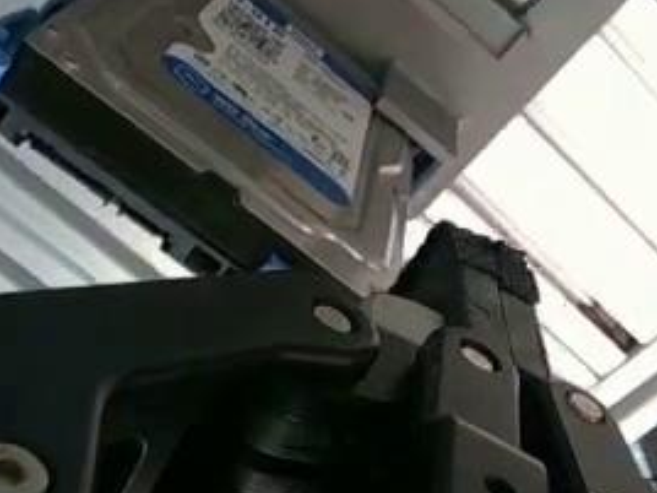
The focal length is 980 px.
Judging by eye, the spot at (413, 207) is 37.1 cm from the camera.
Judging by eye, the spot at (91, 163) is 22.1 cm from the camera.
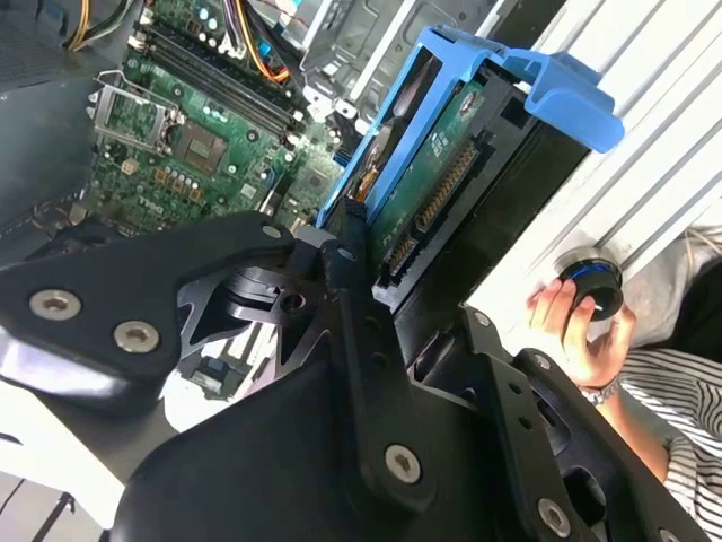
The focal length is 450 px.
Judging by eye, the spot at (455, 473) is 7.3 cm from the camera.
Judging by eye, the spot at (643, 227) is 44.9 cm from the camera.
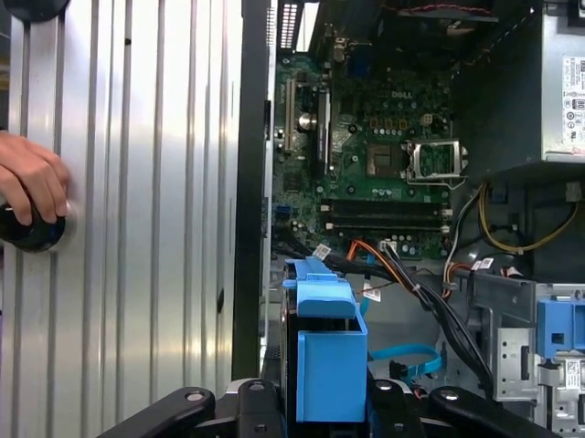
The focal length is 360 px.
Judging by eye, the spot at (106, 119) is 44.1 cm from the camera.
Judging by eye, the spot at (465, 358) is 33.6 cm from the camera.
